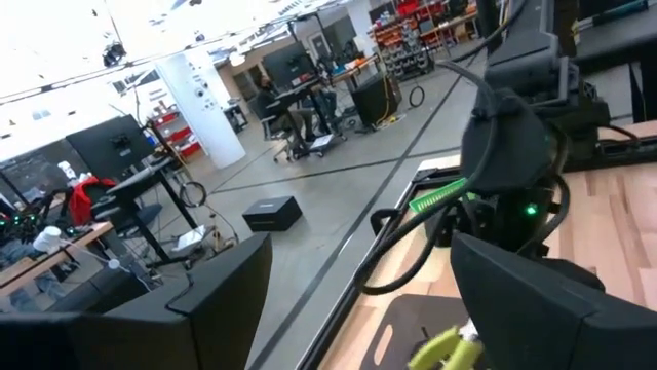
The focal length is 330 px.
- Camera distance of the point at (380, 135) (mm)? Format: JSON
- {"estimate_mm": 3923}
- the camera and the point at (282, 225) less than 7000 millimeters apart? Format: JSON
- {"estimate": true}
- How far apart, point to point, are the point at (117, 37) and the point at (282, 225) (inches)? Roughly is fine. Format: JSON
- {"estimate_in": 134}
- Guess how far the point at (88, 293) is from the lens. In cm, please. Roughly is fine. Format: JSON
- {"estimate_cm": 191}
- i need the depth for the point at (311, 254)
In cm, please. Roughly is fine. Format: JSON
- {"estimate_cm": 248}
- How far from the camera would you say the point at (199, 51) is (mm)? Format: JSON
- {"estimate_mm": 4765}
